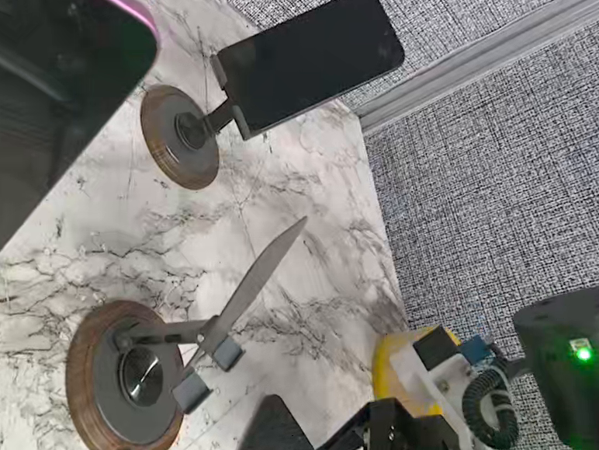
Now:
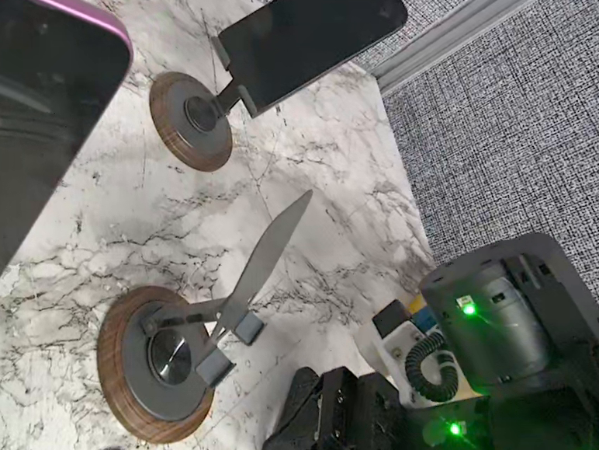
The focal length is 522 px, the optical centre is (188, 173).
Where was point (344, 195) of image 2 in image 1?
[323, 228]
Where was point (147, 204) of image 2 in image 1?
[130, 215]
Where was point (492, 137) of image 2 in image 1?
[466, 187]
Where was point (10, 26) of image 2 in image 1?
[37, 1]
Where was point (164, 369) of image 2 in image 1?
[135, 389]
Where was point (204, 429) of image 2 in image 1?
out of view
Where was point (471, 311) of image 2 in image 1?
moved
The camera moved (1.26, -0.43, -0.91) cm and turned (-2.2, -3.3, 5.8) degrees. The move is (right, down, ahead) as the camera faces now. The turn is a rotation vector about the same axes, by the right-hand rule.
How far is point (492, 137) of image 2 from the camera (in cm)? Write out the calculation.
In image 1: (466, 187)
Lens distortion: small
With the camera's turn undone = (466, 187) rotated by (2.2, 3.3, -5.8) degrees = (505, 136)
Shift in x = 505 - 492 = 13 px
Pixels from centre = 505 - 188 = 317 px
Depth = (focal length * move right - pixels from centre * move ahead) / shift = (522 * 1.26 - 317 * (-0.91)) / 13 = (657.72 - (-288.47)) / 13 = 946.19 / 13 = 72.8 cm
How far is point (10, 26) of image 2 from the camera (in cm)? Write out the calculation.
In image 1: (37, 1)
Lens distortion: small, but non-square pixels can throw off triangulation
Estimated depth ≈ 13.0 cm
